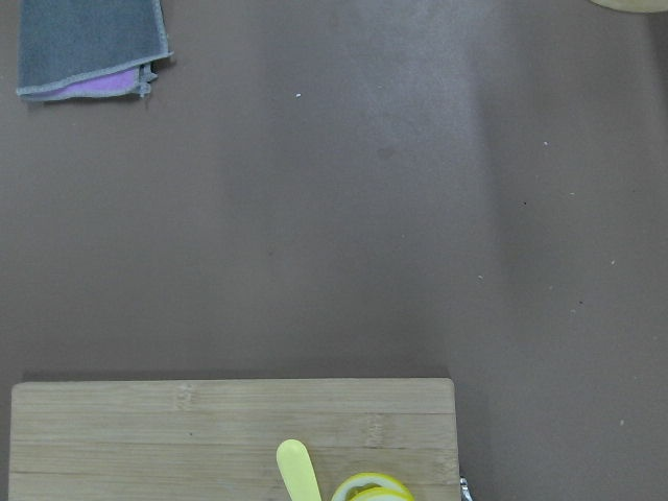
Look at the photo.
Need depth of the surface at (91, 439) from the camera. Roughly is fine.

The surface at (91, 439) is at a depth of 353 millimetres.

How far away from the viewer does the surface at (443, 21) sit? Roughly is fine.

The range from the camera to the surface at (443, 21) is 358 millimetres.

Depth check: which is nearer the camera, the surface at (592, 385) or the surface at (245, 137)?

For the surface at (592, 385) versus the surface at (245, 137), closer to the camera is the surface at (592, 385).

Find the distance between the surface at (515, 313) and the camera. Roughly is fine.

Judging by eye, the surface at (515, 313) is 329 millimetres from the camera.

